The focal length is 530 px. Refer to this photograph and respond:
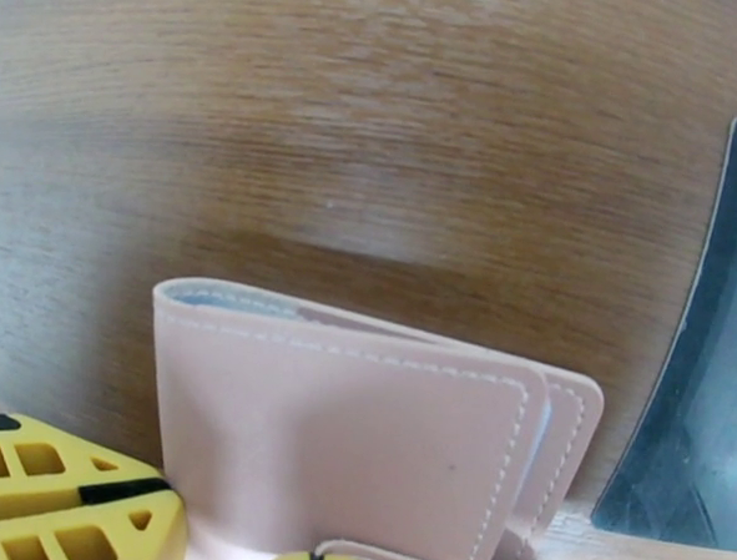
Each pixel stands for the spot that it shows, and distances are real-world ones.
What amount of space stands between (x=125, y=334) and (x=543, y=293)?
8.4 centimetres

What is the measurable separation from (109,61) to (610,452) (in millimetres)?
123

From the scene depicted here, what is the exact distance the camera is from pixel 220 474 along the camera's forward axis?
0.269 feet

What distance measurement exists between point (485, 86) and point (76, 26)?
83 mm

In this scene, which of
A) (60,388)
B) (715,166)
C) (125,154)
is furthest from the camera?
(60,388)

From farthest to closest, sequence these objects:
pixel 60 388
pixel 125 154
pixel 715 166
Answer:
pixel 60 388, pixel 125 154, pixel 715 166

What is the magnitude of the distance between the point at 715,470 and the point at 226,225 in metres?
0.108

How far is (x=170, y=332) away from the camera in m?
0.078

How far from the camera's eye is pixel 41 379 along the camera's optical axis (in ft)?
0.381

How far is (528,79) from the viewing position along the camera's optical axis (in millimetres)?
74

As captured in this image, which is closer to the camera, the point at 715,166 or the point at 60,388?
the point at 715,166

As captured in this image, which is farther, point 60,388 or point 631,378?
point 60,388

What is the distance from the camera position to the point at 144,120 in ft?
0.295

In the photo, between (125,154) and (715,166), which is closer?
(715,166)

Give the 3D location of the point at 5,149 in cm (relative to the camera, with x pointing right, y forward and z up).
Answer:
(-8.6, 10.0, 3.3)

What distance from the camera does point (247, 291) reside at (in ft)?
0.295

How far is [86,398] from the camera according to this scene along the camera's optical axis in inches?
4.45

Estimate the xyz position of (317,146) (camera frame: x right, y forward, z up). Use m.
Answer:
(-0.008, 0.084, 0.022)

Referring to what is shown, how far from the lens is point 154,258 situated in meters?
0.097

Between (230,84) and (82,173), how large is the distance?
0.039m

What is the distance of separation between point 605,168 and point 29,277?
12.5 cm

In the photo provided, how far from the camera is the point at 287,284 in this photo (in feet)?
0.303

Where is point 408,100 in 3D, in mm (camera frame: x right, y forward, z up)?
(7, 79, 28)
